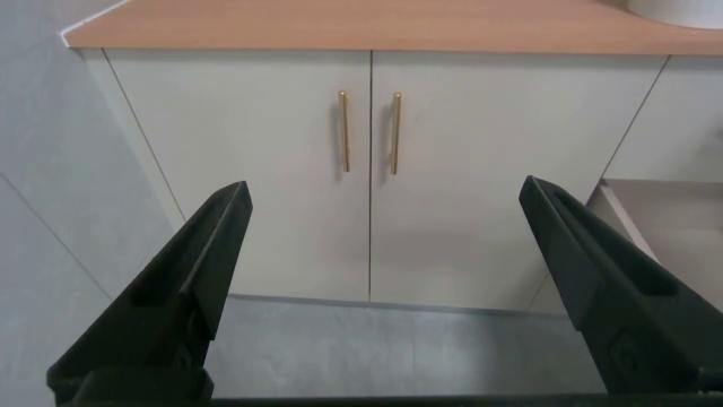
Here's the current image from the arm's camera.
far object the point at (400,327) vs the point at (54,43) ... the point at (400,327)
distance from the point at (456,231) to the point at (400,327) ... 39.2 cm
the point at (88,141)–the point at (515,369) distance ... 105.1 cm
